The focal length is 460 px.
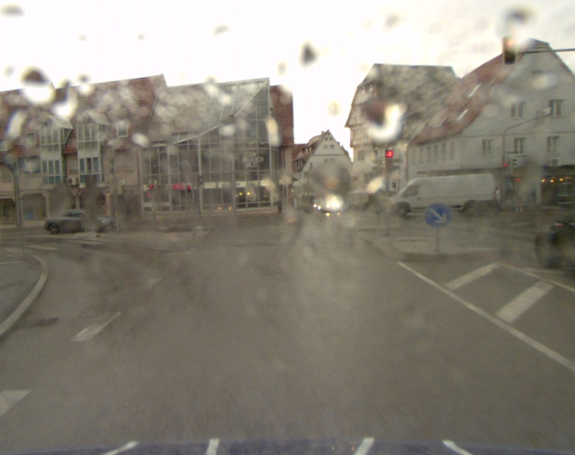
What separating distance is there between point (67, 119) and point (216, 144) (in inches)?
592

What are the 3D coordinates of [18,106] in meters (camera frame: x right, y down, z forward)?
(-28.28, -12.56, 43.21)

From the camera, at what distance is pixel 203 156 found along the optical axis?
118 feet

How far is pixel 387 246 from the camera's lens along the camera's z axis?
13127 mm

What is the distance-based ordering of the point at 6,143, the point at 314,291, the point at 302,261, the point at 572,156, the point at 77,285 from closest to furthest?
1. the point at 314,291
2. the point at 77,285
3. the point at 302,261
4. the point at 572,156
5. the point at 6,143

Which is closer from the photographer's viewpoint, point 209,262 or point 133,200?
point 209,262

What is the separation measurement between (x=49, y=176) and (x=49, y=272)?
102 feet

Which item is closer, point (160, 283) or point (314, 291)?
point (314, 291)

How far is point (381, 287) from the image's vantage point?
27.8 feet

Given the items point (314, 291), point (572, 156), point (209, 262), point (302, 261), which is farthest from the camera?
point (572, 156)

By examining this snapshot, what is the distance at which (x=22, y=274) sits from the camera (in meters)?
10.6

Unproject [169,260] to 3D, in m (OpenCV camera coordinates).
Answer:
(-3.61, 0.98, 13.17)

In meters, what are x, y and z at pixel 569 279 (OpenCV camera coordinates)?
(4.89, 0.91, 9.15)

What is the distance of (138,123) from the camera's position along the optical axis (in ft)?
124

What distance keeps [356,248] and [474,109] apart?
28118mm

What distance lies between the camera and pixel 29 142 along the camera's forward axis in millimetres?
39201

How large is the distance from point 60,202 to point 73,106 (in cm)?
934

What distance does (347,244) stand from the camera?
14948 mm

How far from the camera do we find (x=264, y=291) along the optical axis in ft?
27.0

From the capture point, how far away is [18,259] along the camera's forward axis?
1435 centimetres

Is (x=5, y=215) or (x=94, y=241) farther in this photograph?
(x=5, y=215)

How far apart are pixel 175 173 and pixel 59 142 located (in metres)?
11.2

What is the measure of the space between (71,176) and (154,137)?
8.69m
